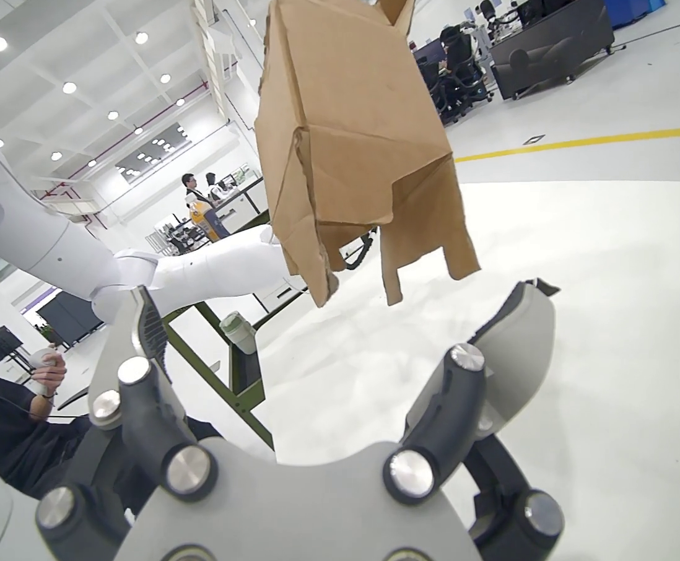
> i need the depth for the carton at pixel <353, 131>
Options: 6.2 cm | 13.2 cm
13.2 cm
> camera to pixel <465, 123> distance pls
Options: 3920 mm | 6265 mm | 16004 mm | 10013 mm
3920 mm
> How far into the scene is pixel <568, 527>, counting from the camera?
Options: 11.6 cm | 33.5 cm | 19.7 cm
19.7 cm
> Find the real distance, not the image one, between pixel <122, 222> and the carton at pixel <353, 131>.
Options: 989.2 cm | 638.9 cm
638.9 cm
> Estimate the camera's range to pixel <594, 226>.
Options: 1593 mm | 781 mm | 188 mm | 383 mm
383 mm
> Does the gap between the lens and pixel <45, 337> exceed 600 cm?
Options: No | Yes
No
